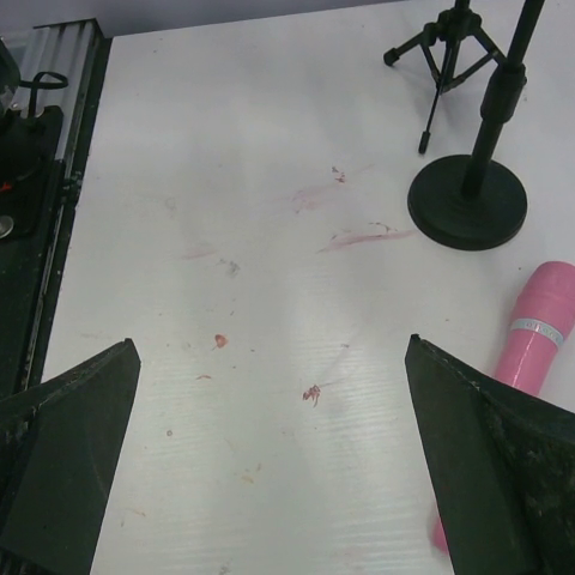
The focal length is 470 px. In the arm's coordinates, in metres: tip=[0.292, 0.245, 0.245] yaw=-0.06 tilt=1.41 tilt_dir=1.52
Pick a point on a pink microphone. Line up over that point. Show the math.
Pink microphone: at (549, 302)
Spot straight below the gripper: (302, 477)
Gap right in the image: about 0.193 m
Gap up in the image: about 0.112 m
Image right, in the arm's axes = (cos(yaw), sin(yaw)) = (cos(-0.06), sin(-0.06)) = (0.998, -0.060)
Image up, in the arm's axes = (-sin(yaw), cos(yaw)) = (0.060, 0.998)
Move = gap right * image right + gap up * image up = 0.193 * (0.998, -0.060) + 0.112 * (0.060, 0.998) = (0.199, 0.100) m
Target = tip + move = (0.292, 0.245) + (0.199, 0.100) = (0.491, 0.345) m
Distance to move = sqrt(0.199^2 + 0.100^2) = 0.223 m
Lined up before moving (within 0.02 m)? 0.223 >= 0.02, so no
